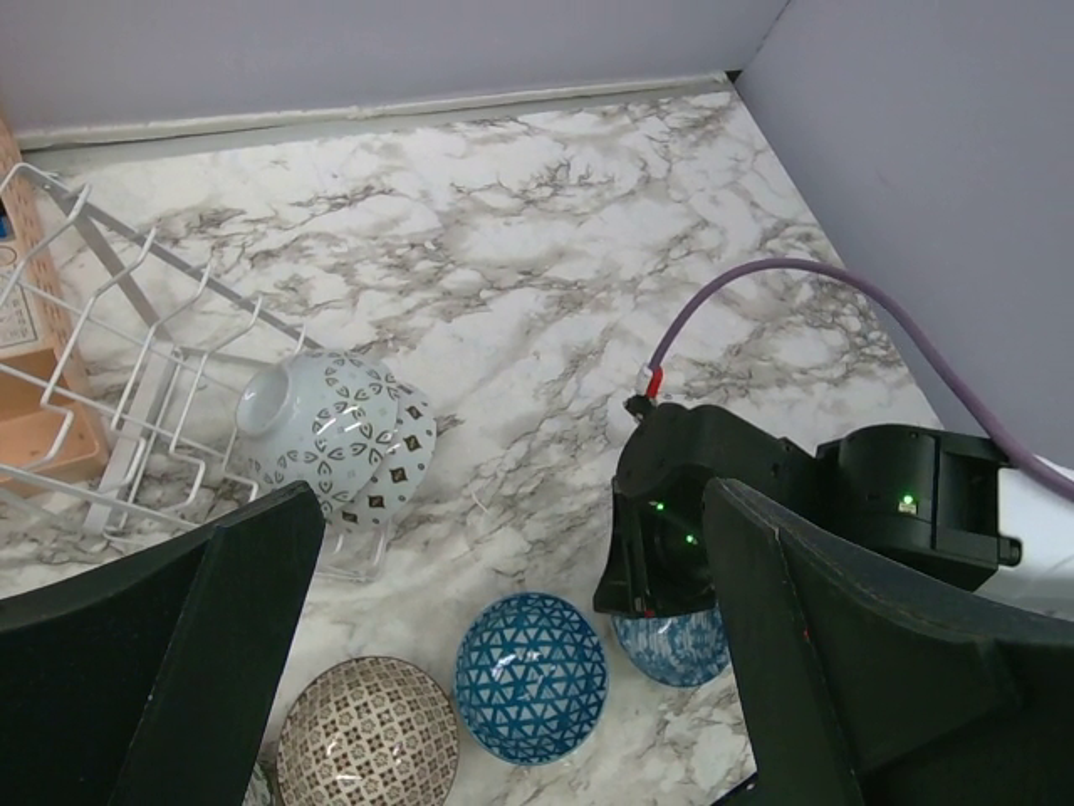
<question>Check whether the width of the patterned bowl at pixel x=531, y=664 is under 0.05m. Reply YES or NO.</question>
<answer>NO</answer>
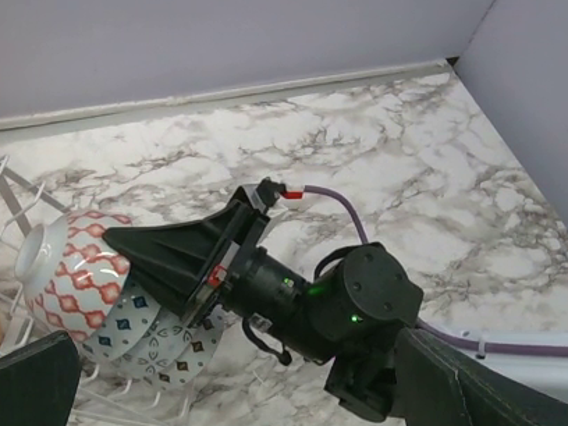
<question>Check whether the width of the red-patterned bowl at pixel x=73, y=276 is under 0.04m. Reply YES or NO.</question>
<answer>NO</answer>
